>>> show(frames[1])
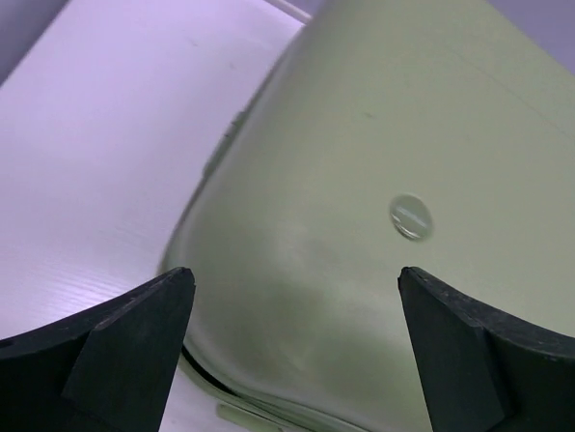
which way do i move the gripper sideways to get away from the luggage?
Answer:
left
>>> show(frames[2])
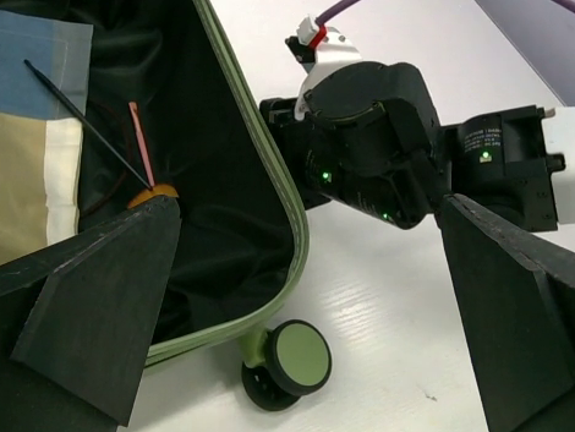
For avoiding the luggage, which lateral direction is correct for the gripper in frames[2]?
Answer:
right
